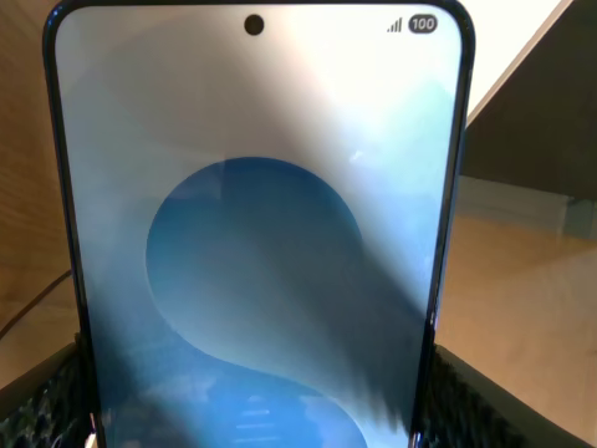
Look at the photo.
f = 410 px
> Is the pointing axis of your fingers within 1 inch of the phone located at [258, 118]? Return a boolean.
false
> Depth of the phone from the viewer?
about 2.9 inches
